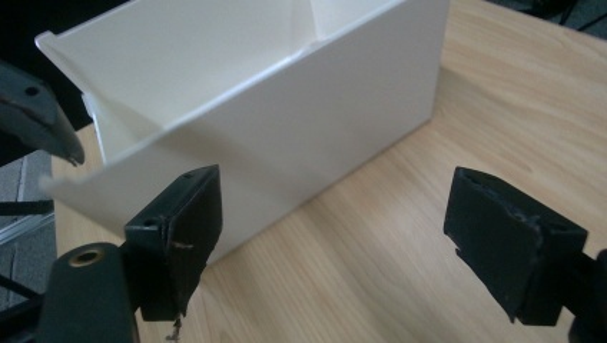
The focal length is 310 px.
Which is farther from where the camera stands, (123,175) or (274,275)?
(274,275)

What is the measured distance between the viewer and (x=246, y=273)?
26.4cm

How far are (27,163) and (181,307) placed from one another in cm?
203.9

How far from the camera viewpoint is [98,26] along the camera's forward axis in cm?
29.4

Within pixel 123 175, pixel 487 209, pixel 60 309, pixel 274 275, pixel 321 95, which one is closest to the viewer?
pixel 60 309

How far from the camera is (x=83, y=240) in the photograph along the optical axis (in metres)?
0.314

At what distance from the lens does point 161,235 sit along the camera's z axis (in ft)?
0.206

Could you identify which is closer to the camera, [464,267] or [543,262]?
[543,262]

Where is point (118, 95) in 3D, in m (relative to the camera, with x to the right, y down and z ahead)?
(-0.200, -0.083, 0.335)

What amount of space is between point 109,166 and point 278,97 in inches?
4.06

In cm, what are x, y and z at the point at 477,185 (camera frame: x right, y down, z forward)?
(4.6, 0.4, 8.2)

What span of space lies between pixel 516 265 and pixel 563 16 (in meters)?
1.686

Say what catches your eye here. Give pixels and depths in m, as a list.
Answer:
- white box (301, 122): 0.221 m

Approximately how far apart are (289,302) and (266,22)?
318mm

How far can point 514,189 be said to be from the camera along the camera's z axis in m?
0.079

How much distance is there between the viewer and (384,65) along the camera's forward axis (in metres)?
0.227

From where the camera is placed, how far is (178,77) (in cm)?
36.1

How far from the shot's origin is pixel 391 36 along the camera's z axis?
0.696 feet
